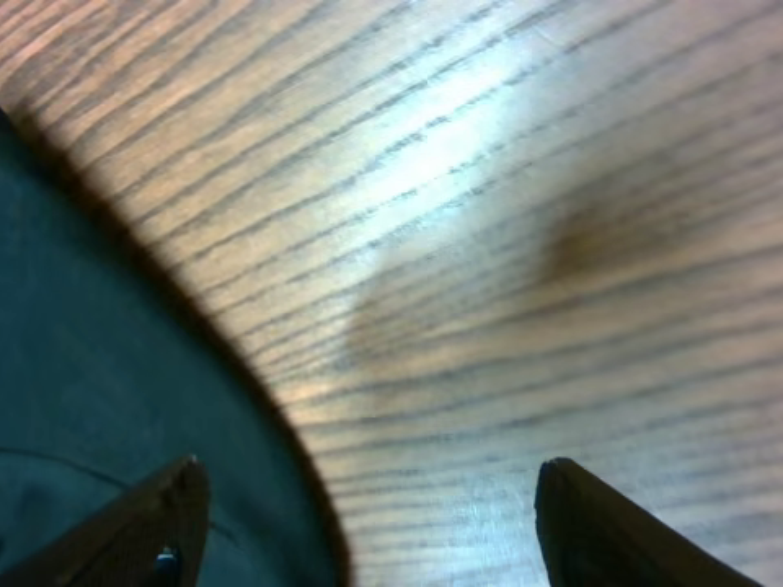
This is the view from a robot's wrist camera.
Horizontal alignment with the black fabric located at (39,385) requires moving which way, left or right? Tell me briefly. To reach the black fabric located at (39,385), the hand has to go left.
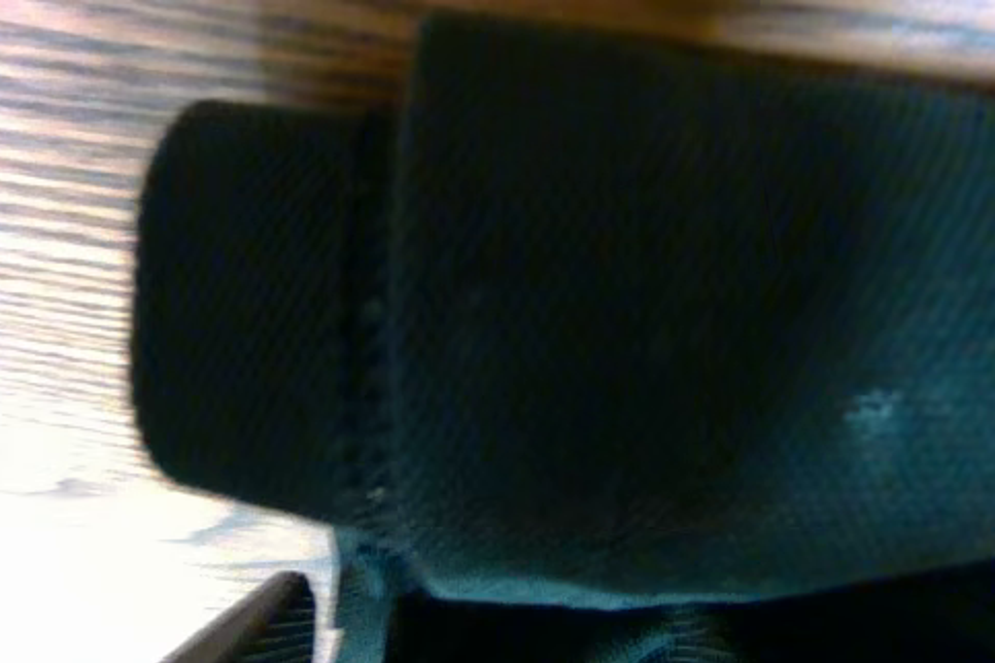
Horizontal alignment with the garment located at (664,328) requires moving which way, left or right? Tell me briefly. To reach the garment located at (664,328), the hand has to go right.
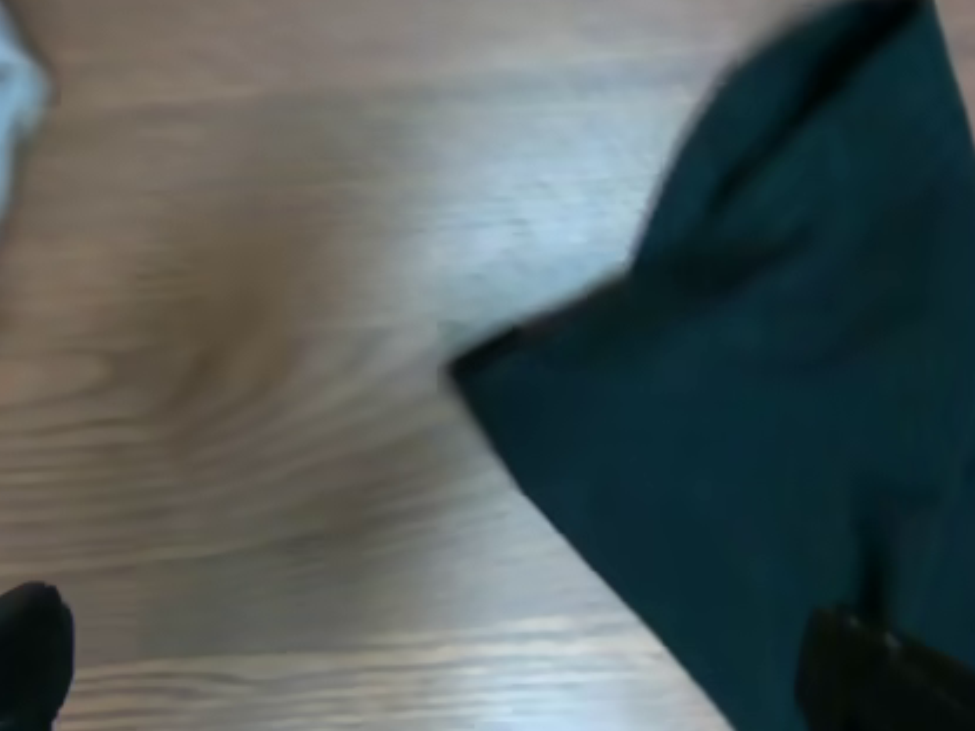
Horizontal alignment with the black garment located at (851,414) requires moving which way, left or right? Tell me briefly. To reach the black garment located at (851,414), the hand has to go right.
